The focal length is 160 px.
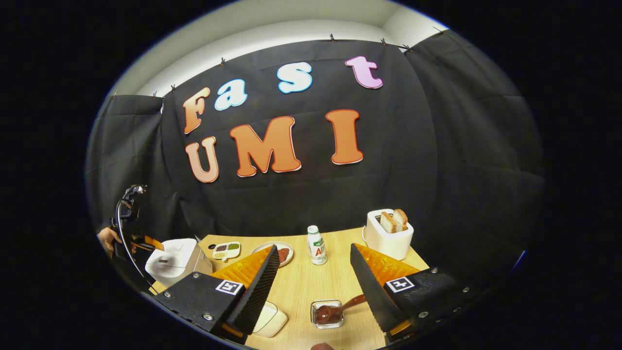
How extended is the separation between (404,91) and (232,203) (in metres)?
1.232

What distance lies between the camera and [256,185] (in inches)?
30.81

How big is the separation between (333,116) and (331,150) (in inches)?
7.61

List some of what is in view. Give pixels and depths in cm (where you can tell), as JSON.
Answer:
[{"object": "brown wooden spoon", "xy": [335, 310]}, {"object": "cooker", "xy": [175, 262]}, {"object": "white bowl", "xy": [269, 318]}, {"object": "small see-through holder", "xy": [315, 322]}, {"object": "wooden table", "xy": [301, 287], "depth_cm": 40.1}, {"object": "bottle", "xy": [317, 245], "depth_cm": 48.9}]

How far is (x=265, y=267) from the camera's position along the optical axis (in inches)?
3.94

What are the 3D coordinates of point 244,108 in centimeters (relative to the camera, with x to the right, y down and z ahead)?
(-36.1, -41.4, 68.8)

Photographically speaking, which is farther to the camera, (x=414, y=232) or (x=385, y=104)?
(x=414, y=232)

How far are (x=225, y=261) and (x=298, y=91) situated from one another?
101.7cm

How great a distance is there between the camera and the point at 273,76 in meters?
0.648

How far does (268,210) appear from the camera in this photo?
815mm

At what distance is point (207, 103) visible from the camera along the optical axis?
663 millimetres

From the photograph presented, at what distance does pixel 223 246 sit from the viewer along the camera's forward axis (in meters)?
0.671

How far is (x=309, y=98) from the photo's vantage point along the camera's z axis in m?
0.682

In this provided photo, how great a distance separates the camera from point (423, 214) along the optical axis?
770mm

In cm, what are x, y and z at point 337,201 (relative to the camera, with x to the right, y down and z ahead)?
(12.9, 13.6, 79.2)

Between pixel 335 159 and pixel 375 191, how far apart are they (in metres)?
0.290

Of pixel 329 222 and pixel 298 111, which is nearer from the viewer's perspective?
pixel 298 111
